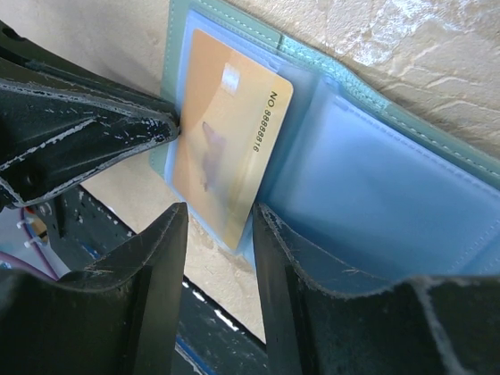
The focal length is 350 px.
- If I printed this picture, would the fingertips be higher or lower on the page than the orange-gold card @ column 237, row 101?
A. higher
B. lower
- B. lower
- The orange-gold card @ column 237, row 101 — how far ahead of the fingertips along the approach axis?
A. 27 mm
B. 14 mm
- A. 27 mm
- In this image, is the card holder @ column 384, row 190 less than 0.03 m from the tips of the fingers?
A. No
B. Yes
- A. No
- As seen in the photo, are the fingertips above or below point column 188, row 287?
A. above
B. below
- A. above
